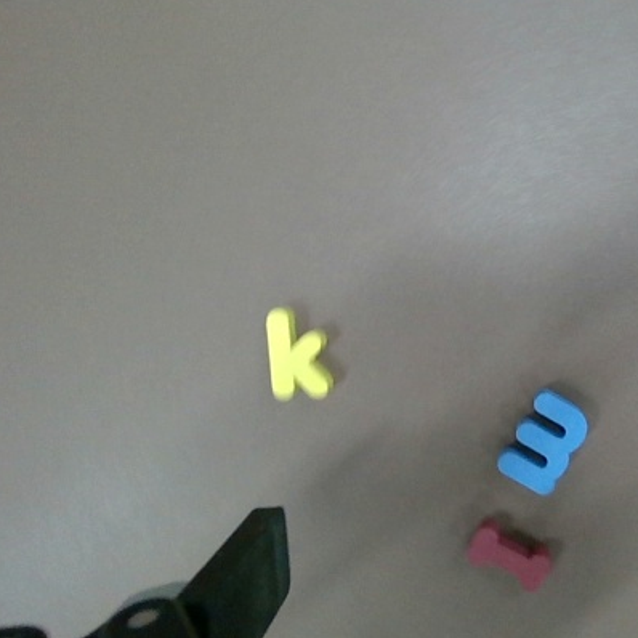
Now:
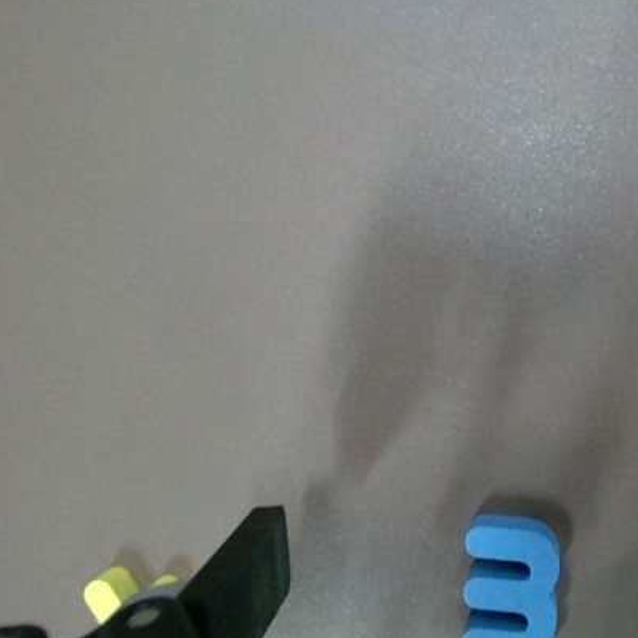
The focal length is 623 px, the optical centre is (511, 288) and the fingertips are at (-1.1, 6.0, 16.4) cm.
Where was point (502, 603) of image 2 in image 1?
[539, 446]
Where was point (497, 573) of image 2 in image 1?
[544, 427]
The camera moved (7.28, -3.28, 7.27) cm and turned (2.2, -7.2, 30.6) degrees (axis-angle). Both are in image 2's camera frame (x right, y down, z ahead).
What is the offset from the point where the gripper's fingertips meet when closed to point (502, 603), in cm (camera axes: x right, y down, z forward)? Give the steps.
In image 1: (539, 446)
Lens distortion: small
With the camera's turn undone = (539, 446) rotated by (-2.2, 7.2, -30.6) degrees = (701, 416)
Shift in x = 701 - 502 = 199 px
Pixels from centre = 701 - 511 = 190 px
Depth = (focal length * move right - pixels from centre * move ahead) / shift = (623 * 7.28 - 190 * 7.27) / 199 = (4535.44 - 1381.3) / 199 = 3154.14 / 199 = 15.8 cm
Right of the camera = (x - centre x) * depth / focal length = (502 - 511) * 15.8 / 623 = -0.2 cm
Down from the camera = (y - centre y) * depth / focal length = (603 - 288) * 15.8 / 623 = 8.0 cm
From the fingertips = (right, down, depth) - fingertips = (-0.2, 8.0, 15.8) - (-1.1, 6.0, 16.4) = (0.9, 2.0, -0.6) cm
Would closing now pinch that exact spot? no
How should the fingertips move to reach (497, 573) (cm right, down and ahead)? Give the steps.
In image 1: (544, 427)
Lens distortion: small
With the camera's turn undone = (544, 427) rotated by (-2.2, 7.2, -30.6) degrees = (695, 396)
Shift in x = 695 - 497 = 198 px
Pixels from centre = 695 - 511 = 184 px
Depth = (focal length * move right - pixels from centre * move ahead) / shift = (623 * 7.28 - 184 * 7.27) / 198 = (4535.44 - 1337.68) / 198 = 3197.76 / 198 = 16.2 cm
Right of the camera = (x - centre x) * depth / focal length = (497 - 511) * 16.2 / 623 = -0.4 cm
Down from the camera = (y - centre y) * depth / focal length = (573 - 288) * 16.2 / 623 = 7.4 cm
From the fingertips = (right, down, depth) - fingertips = (-0.4, 7.4, 16.2) - (-1.1, 6.0, 16.4) = (0.7, 1.4, -0.2) cm
Would closing now pinch that exact spot? maybe
